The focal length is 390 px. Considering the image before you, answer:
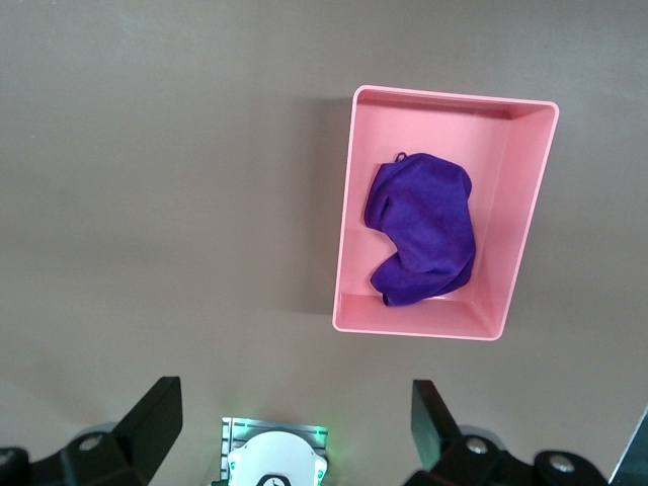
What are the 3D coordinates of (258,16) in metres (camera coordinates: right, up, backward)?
(-0.089, 0.299, -0.510)

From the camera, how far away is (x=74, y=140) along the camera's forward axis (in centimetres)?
56.1

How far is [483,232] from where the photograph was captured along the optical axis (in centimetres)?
61.2

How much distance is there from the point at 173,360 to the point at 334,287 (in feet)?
1.040

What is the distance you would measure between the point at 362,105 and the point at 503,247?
285mm

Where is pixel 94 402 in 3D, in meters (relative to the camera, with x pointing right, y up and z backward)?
(-0.429, -0.292, -0.717)

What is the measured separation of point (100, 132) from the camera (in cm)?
55.7

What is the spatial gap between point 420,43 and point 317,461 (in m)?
0.726

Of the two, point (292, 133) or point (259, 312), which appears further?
point (259, 312)

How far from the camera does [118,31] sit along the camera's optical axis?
0.516m

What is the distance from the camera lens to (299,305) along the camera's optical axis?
652mm

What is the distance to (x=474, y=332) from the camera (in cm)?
57.1

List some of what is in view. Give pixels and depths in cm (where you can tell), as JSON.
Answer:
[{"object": "pink bin", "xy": [349, 203]}, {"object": "purple cloth", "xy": [424, 229], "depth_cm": 57.4}]

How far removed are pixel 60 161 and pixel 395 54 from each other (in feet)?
1.658

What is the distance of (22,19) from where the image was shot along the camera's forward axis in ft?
1.677

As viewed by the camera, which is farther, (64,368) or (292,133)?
(64,368)

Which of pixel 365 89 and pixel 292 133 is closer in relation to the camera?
pixel 365 89

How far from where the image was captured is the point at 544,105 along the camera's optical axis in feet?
1.507
